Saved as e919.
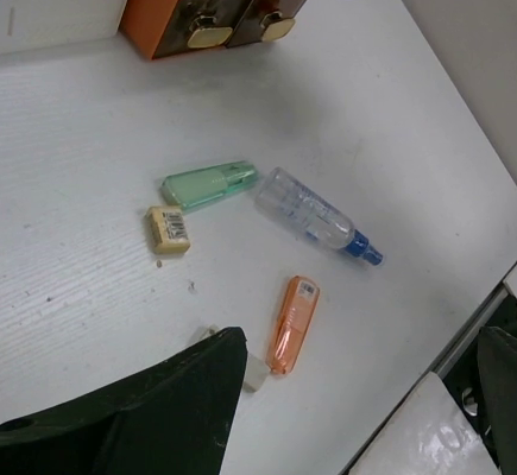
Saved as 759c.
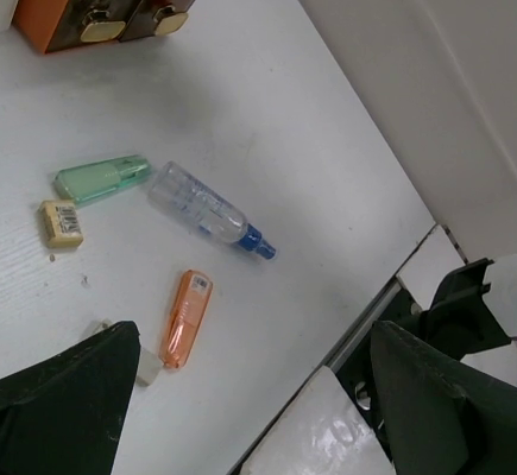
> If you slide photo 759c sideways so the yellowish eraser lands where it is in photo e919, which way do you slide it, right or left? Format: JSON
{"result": "right"}
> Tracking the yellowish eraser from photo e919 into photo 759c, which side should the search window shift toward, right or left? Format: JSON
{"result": "left"}
